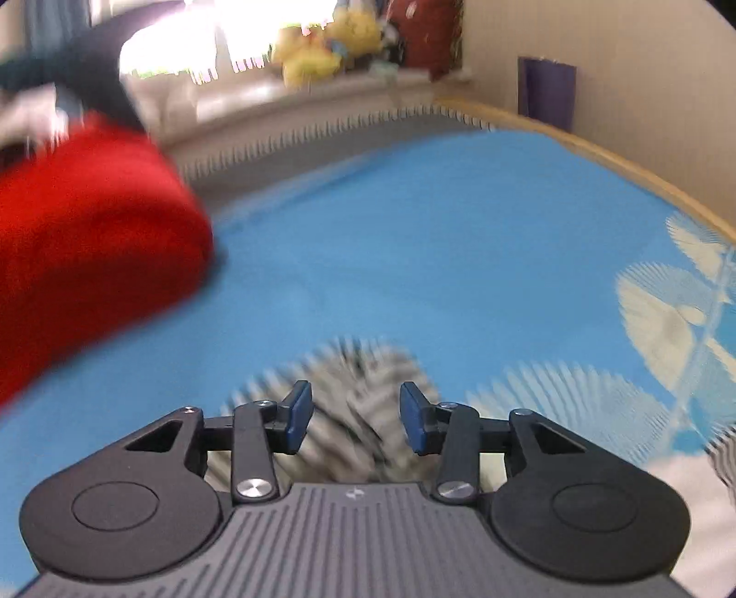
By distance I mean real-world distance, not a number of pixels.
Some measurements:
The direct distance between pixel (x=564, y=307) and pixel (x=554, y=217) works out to 17.1 centimetres.
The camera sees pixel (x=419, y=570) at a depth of 4.0 centimetres.
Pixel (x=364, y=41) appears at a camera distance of 84.1 centimetres.
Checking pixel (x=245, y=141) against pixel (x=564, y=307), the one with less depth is pixel (x=564, y=307).
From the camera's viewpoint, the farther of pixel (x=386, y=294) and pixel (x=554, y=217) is pixel (x=554, y=217).
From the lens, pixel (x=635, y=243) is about 33.6 centimetres away.
